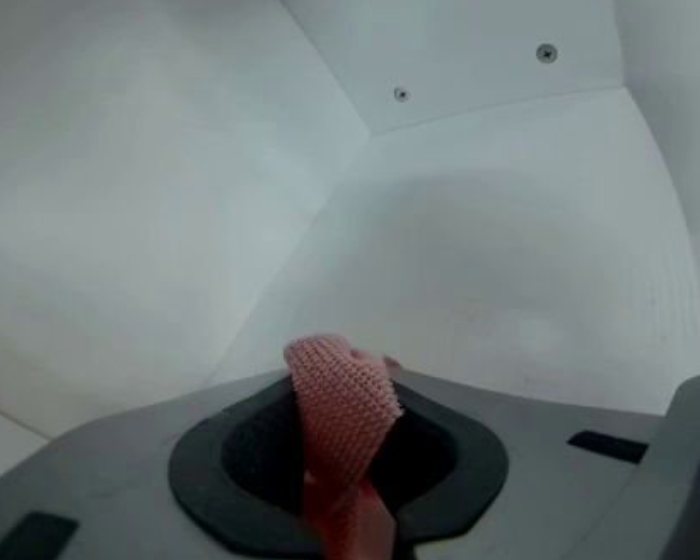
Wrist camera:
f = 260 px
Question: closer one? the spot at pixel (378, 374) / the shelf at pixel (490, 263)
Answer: The spot at pixel (378, 374)

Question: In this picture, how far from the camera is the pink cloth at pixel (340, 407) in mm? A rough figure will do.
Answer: 83 millimetres

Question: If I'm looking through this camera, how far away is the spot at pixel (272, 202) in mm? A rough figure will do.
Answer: 193 millimetres

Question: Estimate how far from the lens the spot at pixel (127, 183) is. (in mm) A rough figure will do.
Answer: 115 millimetres

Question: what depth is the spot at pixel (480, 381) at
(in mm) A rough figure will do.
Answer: 98 millimetres

